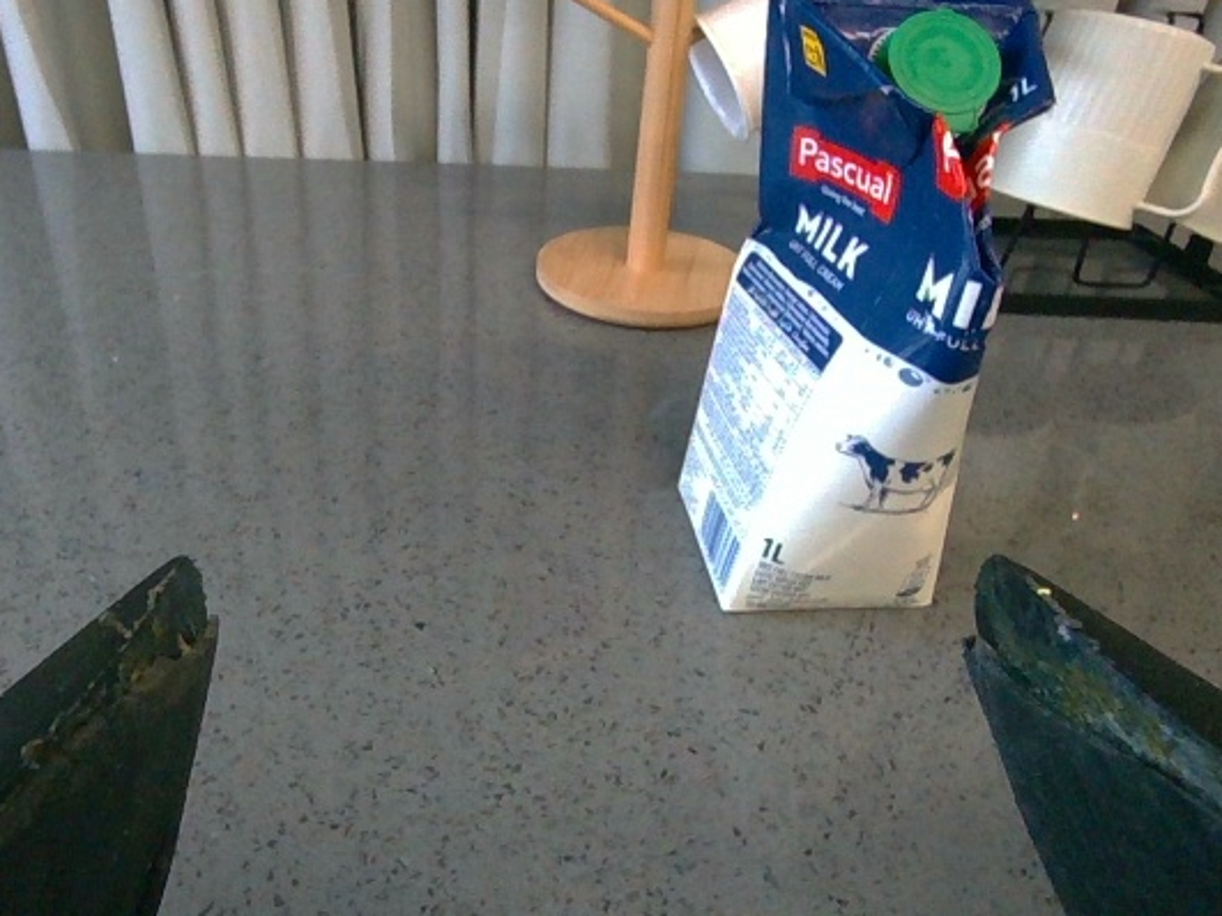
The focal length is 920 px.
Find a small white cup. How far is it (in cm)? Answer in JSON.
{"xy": [1082, 162], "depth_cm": 46.5}
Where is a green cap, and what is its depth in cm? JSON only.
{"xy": [940, 54], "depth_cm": 23.3}
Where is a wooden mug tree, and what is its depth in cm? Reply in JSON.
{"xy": [647, 277], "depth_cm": 52.3}
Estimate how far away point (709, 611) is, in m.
0.308
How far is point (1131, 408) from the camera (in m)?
0.440
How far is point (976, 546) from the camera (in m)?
0.344
